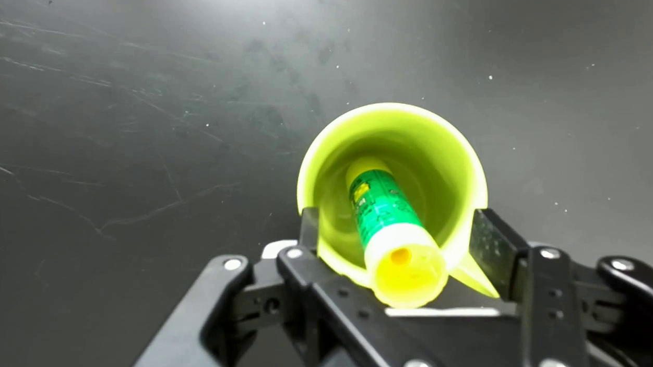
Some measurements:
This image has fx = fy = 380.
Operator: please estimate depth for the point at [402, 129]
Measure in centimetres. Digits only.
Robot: 19.2
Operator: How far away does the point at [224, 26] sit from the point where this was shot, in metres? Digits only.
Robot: 0.289
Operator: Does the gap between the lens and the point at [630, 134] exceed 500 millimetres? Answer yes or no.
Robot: No
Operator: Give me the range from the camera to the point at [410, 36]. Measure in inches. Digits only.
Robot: 11.2
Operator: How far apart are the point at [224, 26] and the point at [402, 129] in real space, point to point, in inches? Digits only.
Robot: 6.9
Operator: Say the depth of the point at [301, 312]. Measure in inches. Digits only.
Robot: 4.2
